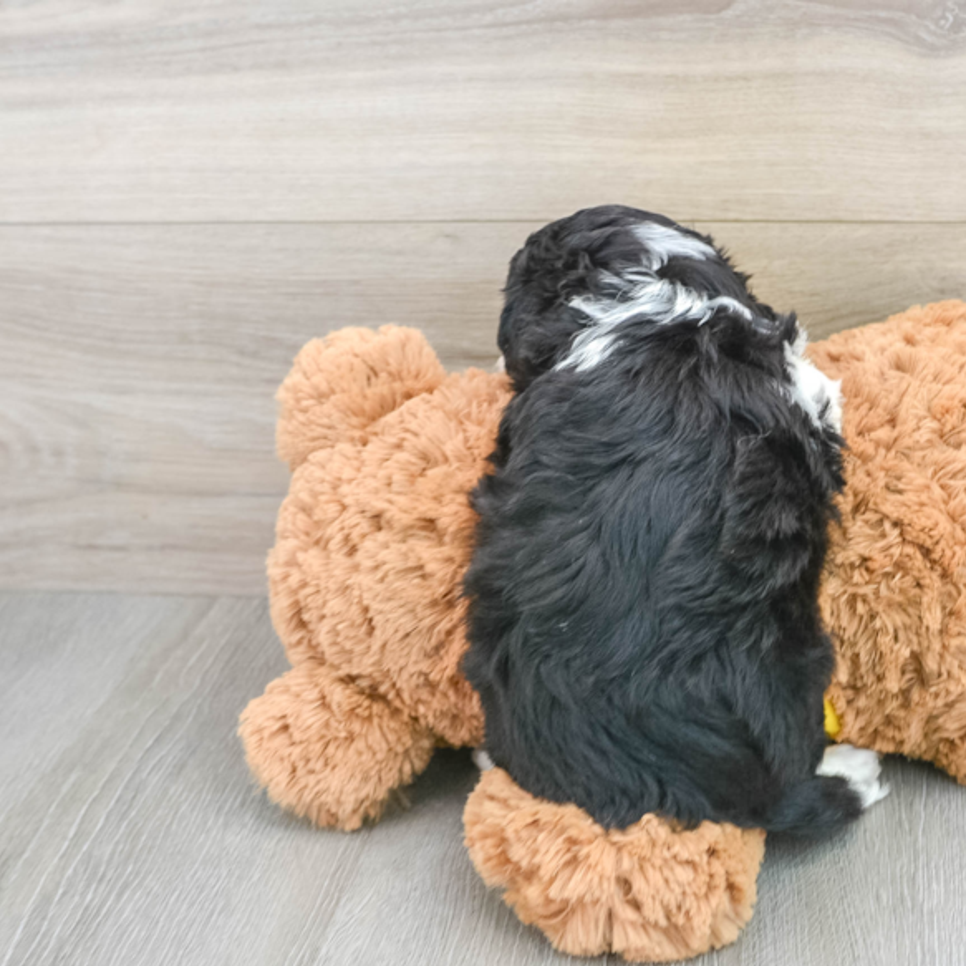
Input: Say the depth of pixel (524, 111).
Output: 77.8 cm
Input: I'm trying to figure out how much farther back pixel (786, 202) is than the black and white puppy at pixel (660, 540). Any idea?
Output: 17.8 cm
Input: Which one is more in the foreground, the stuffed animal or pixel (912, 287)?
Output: the stuffed animal
